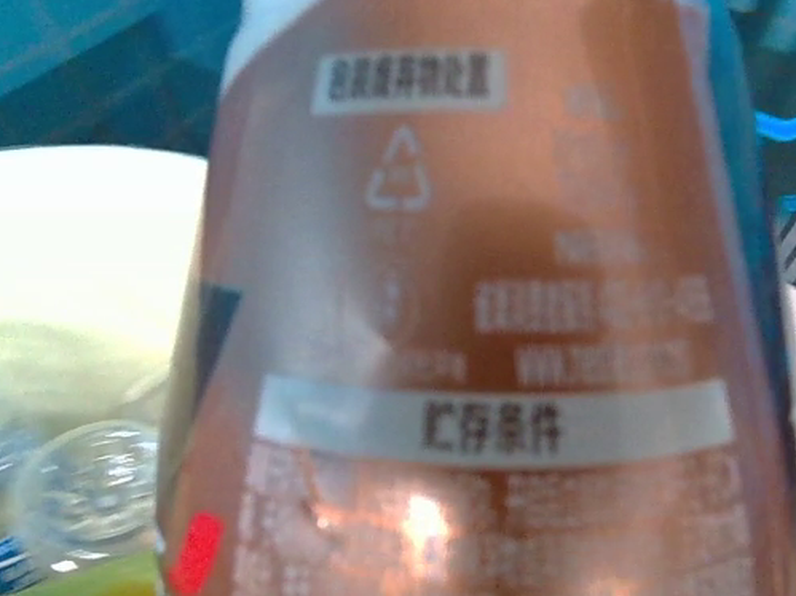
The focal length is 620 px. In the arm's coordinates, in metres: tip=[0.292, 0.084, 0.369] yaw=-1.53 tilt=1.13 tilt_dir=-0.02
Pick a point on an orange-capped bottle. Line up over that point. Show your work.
Orange-capped bottle: pixel (484, 461)
Where the gripper would land: (483, 548)
Offset right in the image ≈ -0.005 m
Offset up in the image ≈ -0.009 m, after correcting for the viewing angle (in raw pixels, the point is above the landing spot)
Image right, in the arm's axes = (cos(yaw), sin(yaw)) = (cos(-1.53), sin(-1.53)) = (0.041, -0.999)
Image up, in the arm's axes = (-sin(yaw), cos(yaw)) = (0.999, 0.041)
Move = offset right · image right + offset up · image up = -0.005 · (0.041, -0.999) + (-0.009) · (0.999, 0.041) = (-0.009, 0.005) m
New position = tip + move = (0.292, 0.084) + (-0.009, 0.005) = (0.283, 0.089) m
Distance to move = √((-0.009)² + 0.005²) = 0.010 m
Lined up before moving (within 0.02 m)? 0.010 < 0.02, so yes
